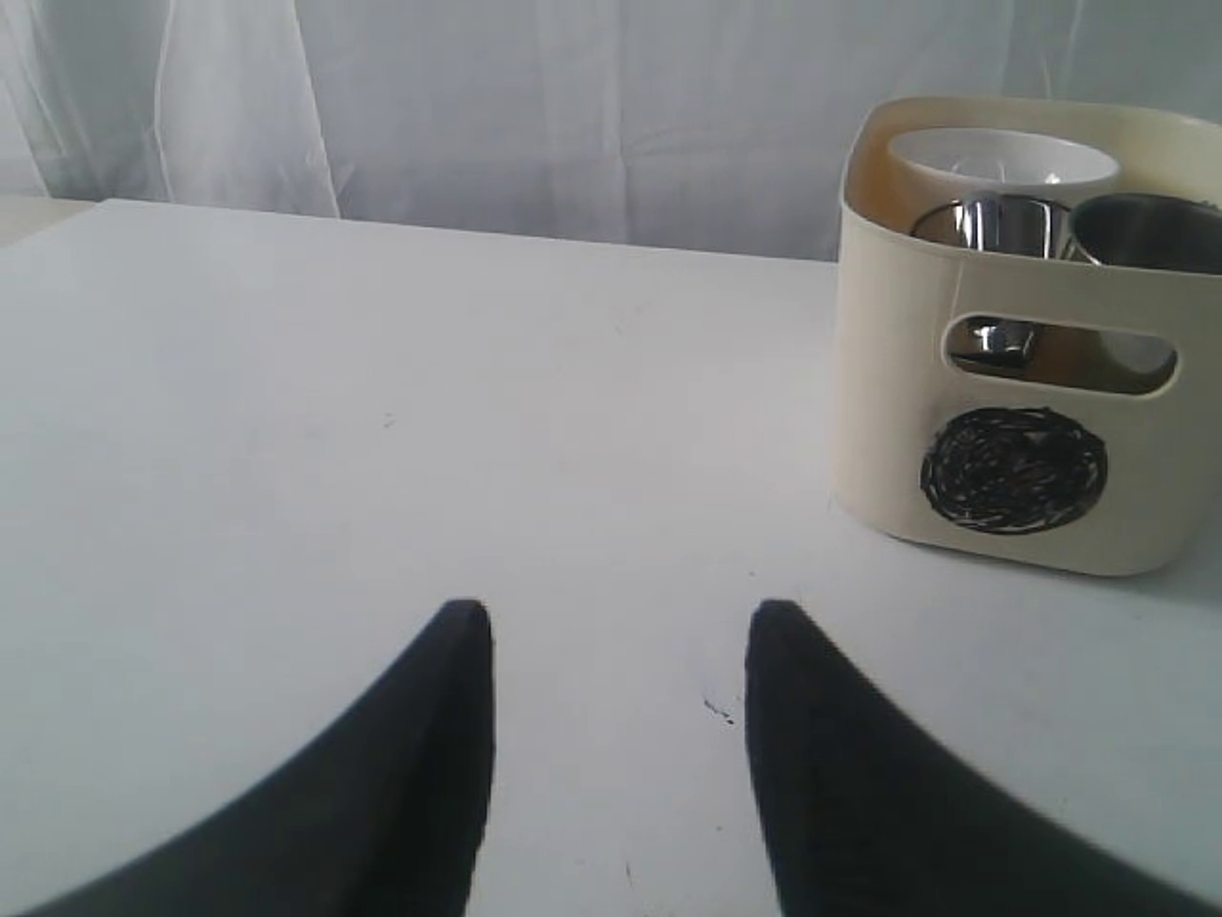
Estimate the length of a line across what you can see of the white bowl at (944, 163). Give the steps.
True span ≈ 13.0 cm
Edges: (899, 177), (1108, 155)
Span in pixels = sqrt((1108 - 899)^2 + (177 - 155)^2) = 210 px
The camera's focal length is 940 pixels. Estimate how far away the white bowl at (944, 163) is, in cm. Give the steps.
Depth = focal length * true span / span in pixels = 940 * 13.0 / 210 = 58.2 cm
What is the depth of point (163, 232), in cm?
81.4
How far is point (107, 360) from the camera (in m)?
0.61
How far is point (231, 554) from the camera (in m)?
0.44
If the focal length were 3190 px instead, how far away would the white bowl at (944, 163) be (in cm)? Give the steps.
Depth = focal length * true span / span in pixels = 3190 * 13.0 / 210 = 197.5 cm
